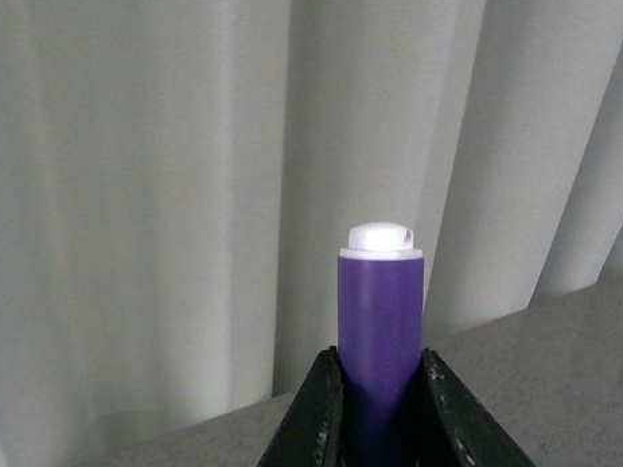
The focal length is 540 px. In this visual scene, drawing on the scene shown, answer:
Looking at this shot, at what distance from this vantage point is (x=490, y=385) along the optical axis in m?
0.49

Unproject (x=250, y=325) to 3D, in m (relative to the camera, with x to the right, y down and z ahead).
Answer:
(-0.046, 0.069, 0.406)

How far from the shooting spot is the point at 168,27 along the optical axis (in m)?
0.29

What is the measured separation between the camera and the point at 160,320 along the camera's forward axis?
1.313ft

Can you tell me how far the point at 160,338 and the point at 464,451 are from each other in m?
0.37

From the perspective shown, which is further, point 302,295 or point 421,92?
point 302,295

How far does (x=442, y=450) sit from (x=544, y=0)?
0.45 metres

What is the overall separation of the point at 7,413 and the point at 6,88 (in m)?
0.20

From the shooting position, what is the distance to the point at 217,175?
0.33 m

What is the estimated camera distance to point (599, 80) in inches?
18.62

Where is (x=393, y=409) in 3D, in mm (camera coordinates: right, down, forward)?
(14, 29, 87)

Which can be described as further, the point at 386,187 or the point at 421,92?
the point at 386,187

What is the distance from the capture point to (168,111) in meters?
0.32

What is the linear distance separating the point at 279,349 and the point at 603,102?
401 millimetres

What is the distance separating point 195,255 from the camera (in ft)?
1.19

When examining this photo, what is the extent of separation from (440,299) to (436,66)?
27.7 centimetres

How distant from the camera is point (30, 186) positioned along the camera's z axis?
312 millimetres

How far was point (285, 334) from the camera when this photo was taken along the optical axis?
473 millimetres

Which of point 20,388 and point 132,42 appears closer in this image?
point 132,42

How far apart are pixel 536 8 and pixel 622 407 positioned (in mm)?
357

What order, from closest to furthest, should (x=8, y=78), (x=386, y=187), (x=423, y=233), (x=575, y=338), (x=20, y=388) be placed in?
(x=8, y=78) → (x=20, y=388) → (x=386, y=187) → (x=423, y=233) → (x=575, y=338)

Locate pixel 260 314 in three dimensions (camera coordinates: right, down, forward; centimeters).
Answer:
(-3.9, 6.2, 41.0)

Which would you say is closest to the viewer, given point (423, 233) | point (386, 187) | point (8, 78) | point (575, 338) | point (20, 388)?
point (8, 78)
